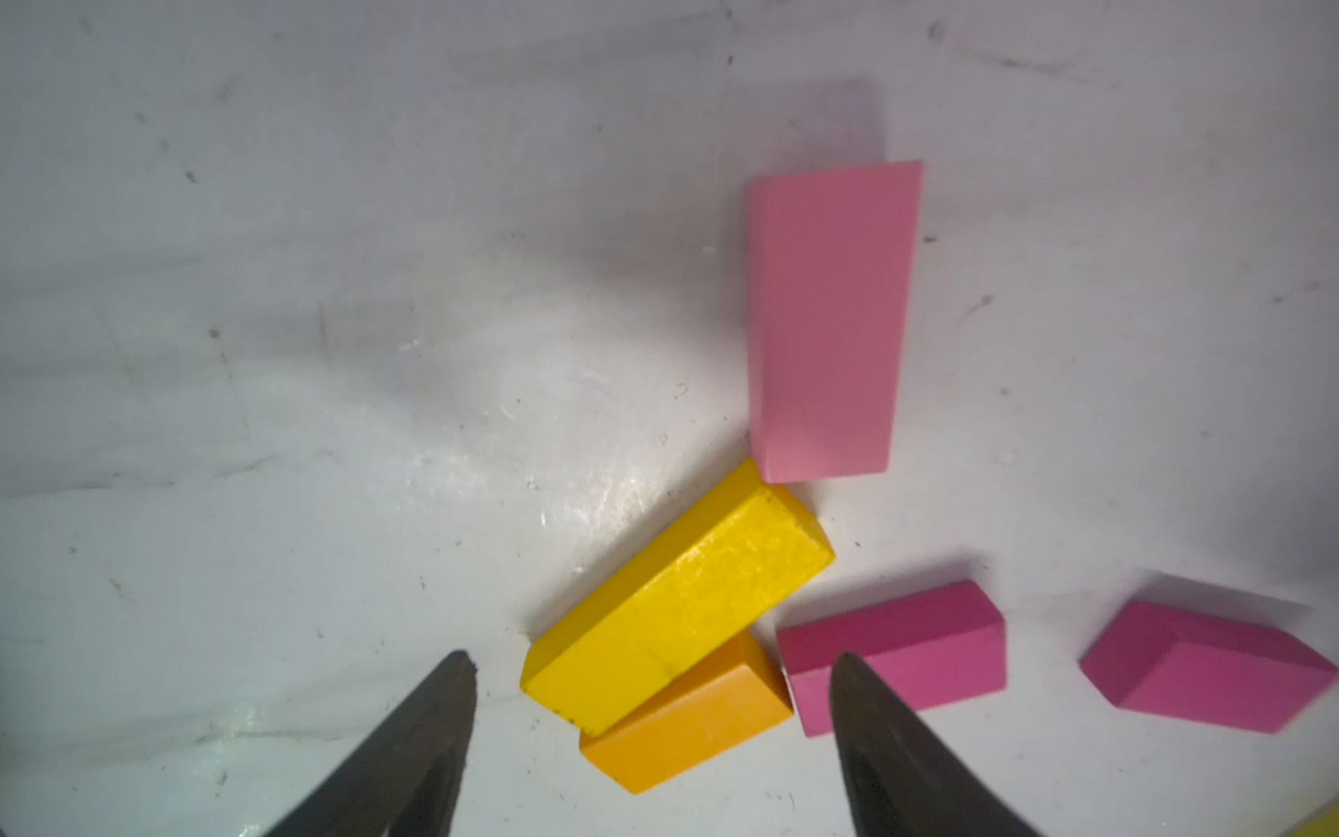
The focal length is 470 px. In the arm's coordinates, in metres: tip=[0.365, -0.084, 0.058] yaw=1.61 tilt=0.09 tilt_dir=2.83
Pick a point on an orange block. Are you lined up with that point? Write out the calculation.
Orange block: at (727, 699)
Spot straight below the gripper: (656, 588)
Error right in the image ≈ 0.020 m
Error up in the image ≈ -0.038 m
Image right, in the arm's axes = (cos(yaw), sin(yaw)) = (cos(1.61), sin(1.61)) = (-0.039, 0.999)
Image up, in the arm's axes = (-sin(yaw), cos(yaw)) = (-0.999, -0.039)
Move = error right · image right + error up · image up = 0.020 · (-0.039, 0.999) + (-0.038) · (-0.999, -0.039) = (0.037, 0.021) m
Target = tip + move = (0.365, -0.084) + (0.037, 0.021) = (0.402, -0.063) m
Length of the move = √(0.037² + 0.021²) = 0.043 m
Lined up (within 0.02 m)? 0.043 ≥ 0.02, so no
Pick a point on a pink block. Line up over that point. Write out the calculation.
Pink block: at (830, 222)
Spot straight below the gripper: (656, 588)
Error right in the image ≈ 0.032 m
Error up in the image ≈ 0.080 m
Image right, in the arm's axes = (cos(yaw), sin(yaw)) = (cos(1.61), sin(1.61)) = (-0.039, 0.999)
Image up, in the arm's axes = (-sin(yaw), cos(yaw)) = (-0.999, -0.039)
Move = error right · image right + error up · image up = 0.032 · (-0.039, 0.999) + 0.080 · (-0.999, -0.039) = (-0.081, 0.029) m
Target = tip + move = (0.365, -0.084) + (-0.081, 0.029) = (0.284, -0.055) m
Length of the move = √((-0.081)² + 0.029²) = 0.086 m
Lined up before the move (within 0.02 m)? 0.086 ≥ 0.02, so no
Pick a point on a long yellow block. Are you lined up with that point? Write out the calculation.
Long yellow block: at (746, 545)
Spot straight below the gripper: (656, 588)
Error right in the image ≈ 0.021 m
Error up in the image ≈ 0.012 m
Image right, in the arm's axes = (cos(yaw), sin(yaw)) = (cos(1.61), sin(1.61)) = (-0.039, 0.999)
Image up, in the arm's axes = (-sin(yaw), cos(yaw)) = (-0.999, -0.039)
Move = error right · image right + error up · image up = 0.021 · (-0.039, 0.999) + 0.012 · (-0.999, -0.039) = (-0.013, 0.021) m
Target = tip + move = (0.365, -0.084) + (-0.013, 0.021) = (0.352, -0.063) m
Length of the move = √((-0.013)² + 0.021²) = 0.025 m
Lined up (within 0.02 m)? 0.025 ≥ 0.02, so no
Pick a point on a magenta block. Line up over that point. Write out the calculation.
Magenta block: at (1178, 664)
Spot straight below the gripper: (656, 588)
Error right in the image ≈ 0.147 m
Error up in the image ≈ -0.030 m
Image right, in the arm's axes = (cos(yaw), sin(yaw)) = (cos(1.61), sin(1.61)) = (-0.039, 0.999)
Image up, in the arm's axes = (-sin(yaw), cos(yaw)) = (-0.999, -0.039)
Move = error right · image right + error up · image up = 0.147 · (-0.039, 0.999) + (-0.030) · (-0.999, -0.039) = (0.024, 0.148) m
Target = tip + move = (0.365, -0.084) + (0.024, 0.148) = (0.389, 0.064) m
Length of the move = √(0.024² + 0.148²) = 0.150 m
Lined up before the move (within 0.02 m)? 0.150 ≥ 0.02, so no
